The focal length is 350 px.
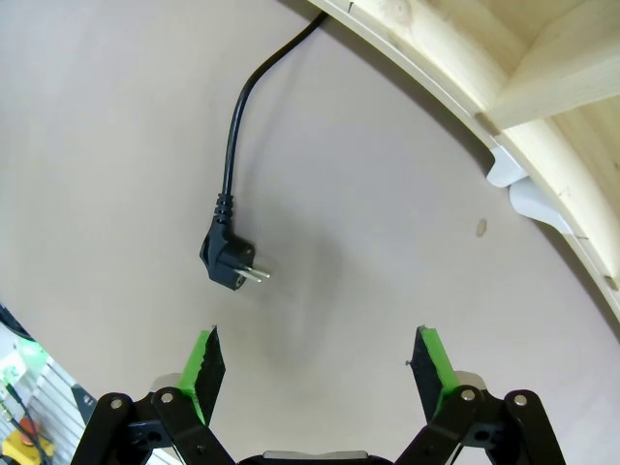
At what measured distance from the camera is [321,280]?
0.912 feet

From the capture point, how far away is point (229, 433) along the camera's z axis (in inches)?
11.26

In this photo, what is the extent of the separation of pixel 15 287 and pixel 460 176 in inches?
17.22

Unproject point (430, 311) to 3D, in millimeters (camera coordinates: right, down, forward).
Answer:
(103, 61, 285)

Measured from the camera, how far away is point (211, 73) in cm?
25.8

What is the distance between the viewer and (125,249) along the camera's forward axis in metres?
0.27

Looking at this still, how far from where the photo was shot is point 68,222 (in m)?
0.26

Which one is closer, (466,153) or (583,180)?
(583,180)

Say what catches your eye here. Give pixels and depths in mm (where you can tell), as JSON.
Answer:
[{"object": "cable", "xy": [232, 127]}, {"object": "shelf", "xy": [568, 135], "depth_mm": 206}, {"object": "table", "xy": [387, 193], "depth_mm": 274}]

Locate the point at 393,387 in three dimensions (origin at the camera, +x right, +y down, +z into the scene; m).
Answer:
(0.074, 0.131, 0.290)

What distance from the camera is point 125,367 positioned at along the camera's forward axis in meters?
0.28

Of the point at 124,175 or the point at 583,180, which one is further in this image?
the point at 124,175

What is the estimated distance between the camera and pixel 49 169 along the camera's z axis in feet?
0.84

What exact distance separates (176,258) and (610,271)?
371 millimetres

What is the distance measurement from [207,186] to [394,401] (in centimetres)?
24.8

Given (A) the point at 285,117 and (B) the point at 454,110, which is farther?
(A) the point at 285,117

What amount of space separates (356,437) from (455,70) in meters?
0.32

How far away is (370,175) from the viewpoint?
0.27 meters
